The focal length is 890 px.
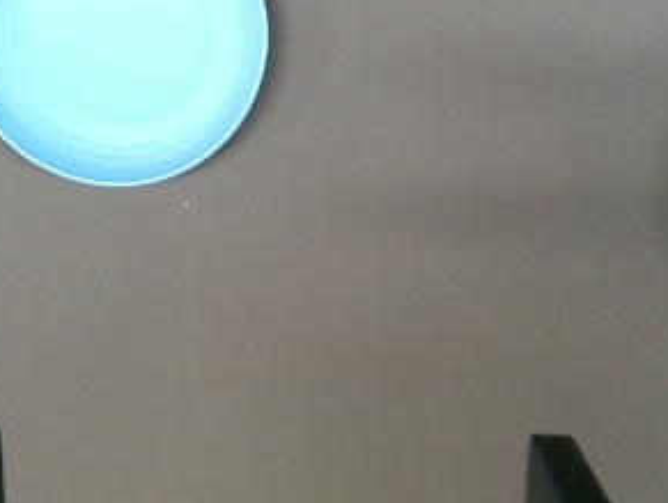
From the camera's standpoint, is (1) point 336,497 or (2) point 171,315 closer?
(2) point 171,315

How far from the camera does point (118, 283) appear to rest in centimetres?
63.0

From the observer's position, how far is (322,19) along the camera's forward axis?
0.576m

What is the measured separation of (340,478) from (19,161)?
12.91 inches

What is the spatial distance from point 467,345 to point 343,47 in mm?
233

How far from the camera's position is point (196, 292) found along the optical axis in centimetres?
63.4

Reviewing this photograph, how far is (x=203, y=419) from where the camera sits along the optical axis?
665 millimetres

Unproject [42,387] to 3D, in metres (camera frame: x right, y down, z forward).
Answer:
(-0.211, 0.097, 0.654)

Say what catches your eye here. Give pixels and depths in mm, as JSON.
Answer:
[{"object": "pale blue plate", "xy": [111, 33], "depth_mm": 570}]

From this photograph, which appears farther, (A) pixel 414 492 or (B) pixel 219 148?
(A) pixel 414 492

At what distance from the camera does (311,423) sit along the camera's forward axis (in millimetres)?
669

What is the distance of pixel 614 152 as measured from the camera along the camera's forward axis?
0.612 m

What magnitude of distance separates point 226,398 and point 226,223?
0.132 m

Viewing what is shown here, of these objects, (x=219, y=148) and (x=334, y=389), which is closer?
(x=219, y=148)

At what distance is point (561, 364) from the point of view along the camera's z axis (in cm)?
66.1

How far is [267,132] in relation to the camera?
0.599 m

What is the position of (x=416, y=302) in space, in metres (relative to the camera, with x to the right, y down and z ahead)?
(0.058, 0.035, 0.642)

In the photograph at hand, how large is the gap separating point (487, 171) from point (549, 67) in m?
0.081
